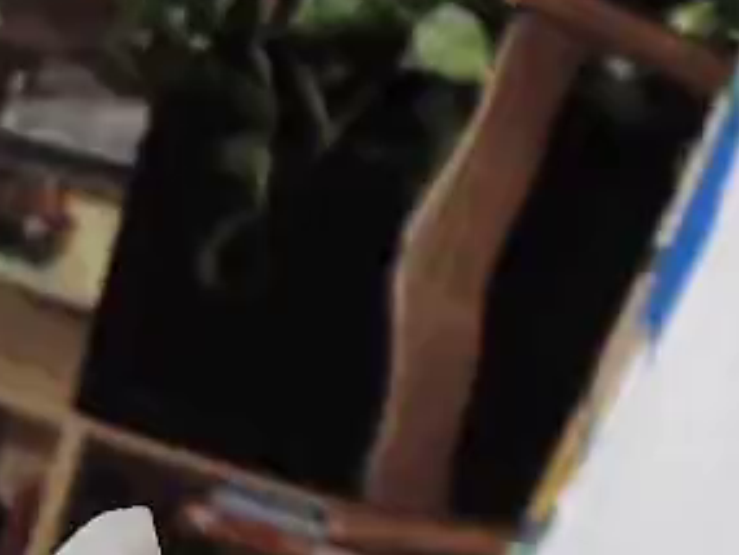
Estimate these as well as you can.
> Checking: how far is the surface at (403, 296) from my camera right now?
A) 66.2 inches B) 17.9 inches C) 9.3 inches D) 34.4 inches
D)
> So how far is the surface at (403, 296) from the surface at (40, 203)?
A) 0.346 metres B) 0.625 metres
B)
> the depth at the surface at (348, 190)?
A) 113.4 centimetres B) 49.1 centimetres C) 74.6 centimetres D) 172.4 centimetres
A)
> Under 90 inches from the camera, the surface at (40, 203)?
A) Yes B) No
A)
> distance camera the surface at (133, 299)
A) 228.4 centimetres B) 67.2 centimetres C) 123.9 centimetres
C)
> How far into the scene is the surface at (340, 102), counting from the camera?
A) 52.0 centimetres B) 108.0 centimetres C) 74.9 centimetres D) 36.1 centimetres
B)
